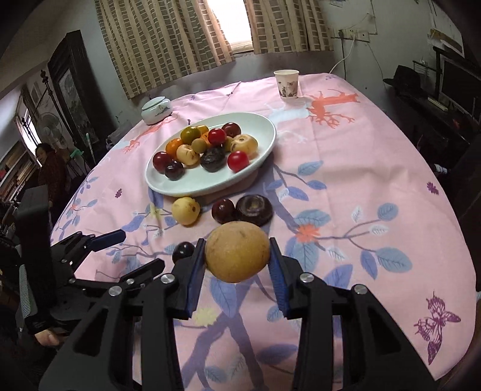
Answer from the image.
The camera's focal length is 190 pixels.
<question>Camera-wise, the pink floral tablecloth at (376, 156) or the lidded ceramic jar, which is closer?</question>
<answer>The pink floral tablecloth is nearer the lens.</answer>
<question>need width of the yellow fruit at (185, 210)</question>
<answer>It's about 0.038 metres across.</answer>
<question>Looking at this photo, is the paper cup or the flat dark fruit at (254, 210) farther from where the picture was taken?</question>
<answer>My answer is the paper cup.</answer>
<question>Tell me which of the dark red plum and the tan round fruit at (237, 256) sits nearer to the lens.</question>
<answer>The tan round fruit is nearer.</answer>
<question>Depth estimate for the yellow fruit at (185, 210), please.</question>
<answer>Looks like 0.231 metres.</answer>
